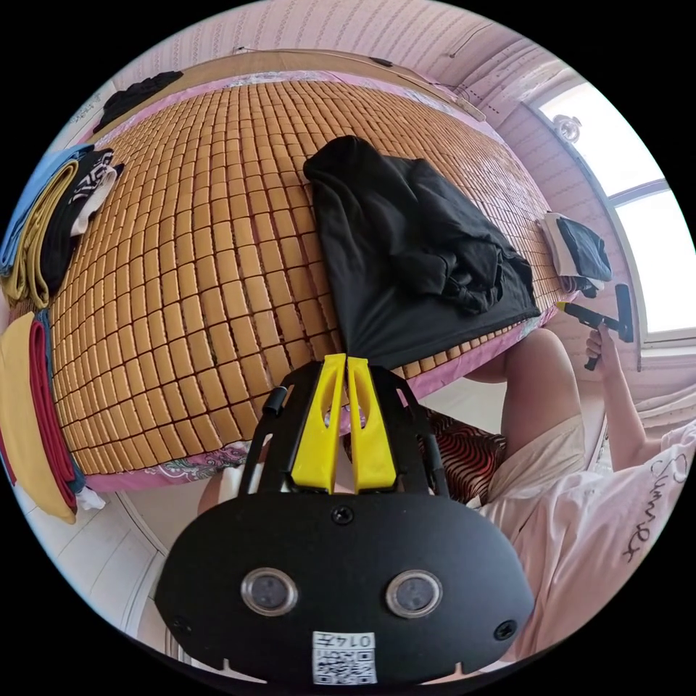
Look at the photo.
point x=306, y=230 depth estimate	24.4 cm
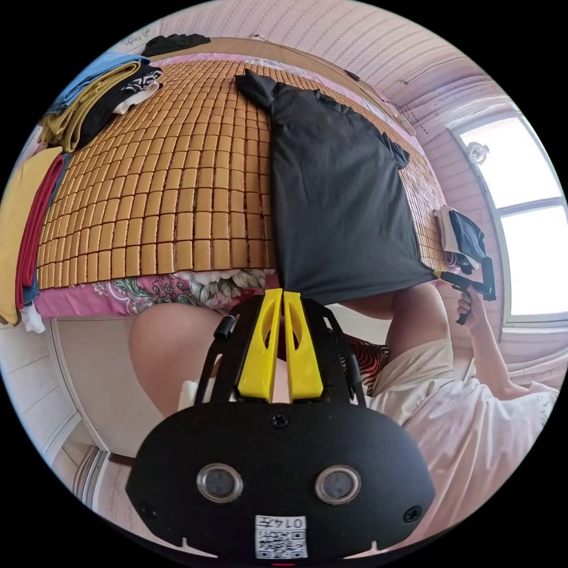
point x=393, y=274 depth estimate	42.4 cm
